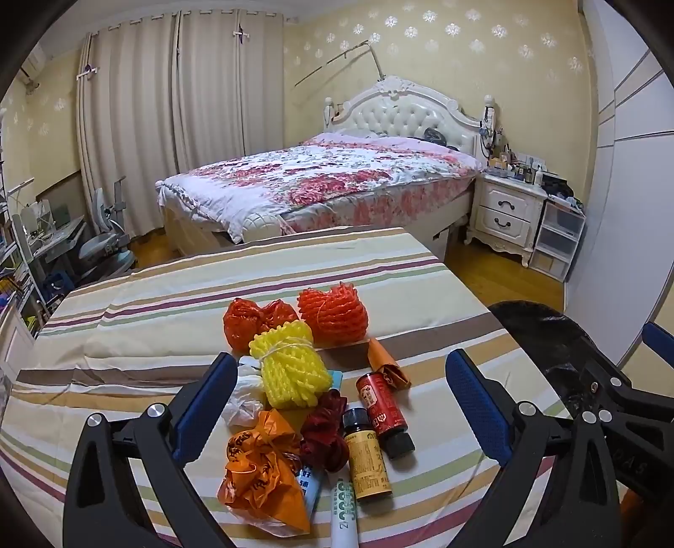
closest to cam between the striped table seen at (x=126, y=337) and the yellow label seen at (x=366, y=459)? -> the yellow label
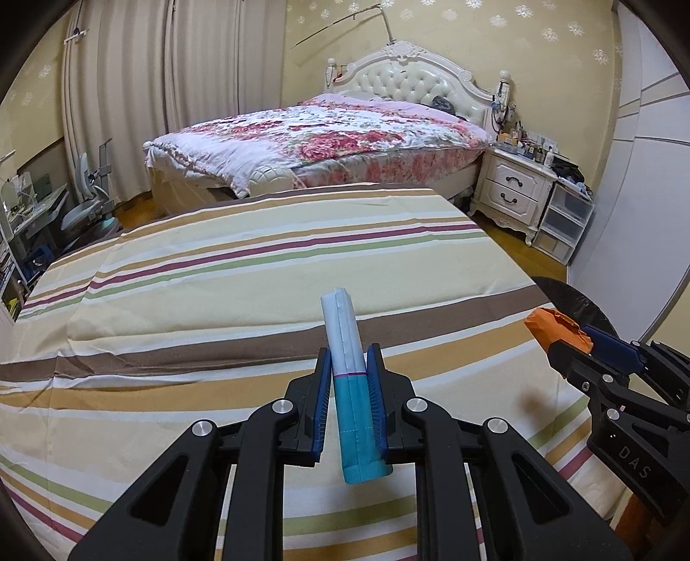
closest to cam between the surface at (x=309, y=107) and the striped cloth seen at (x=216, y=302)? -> the striped cloth seen at (x=216, y=302)
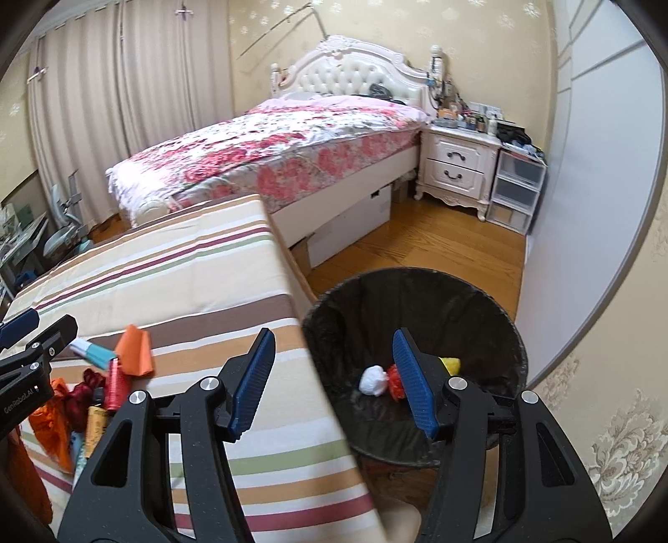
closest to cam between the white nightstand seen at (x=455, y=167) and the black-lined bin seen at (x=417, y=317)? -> the black-lined bin
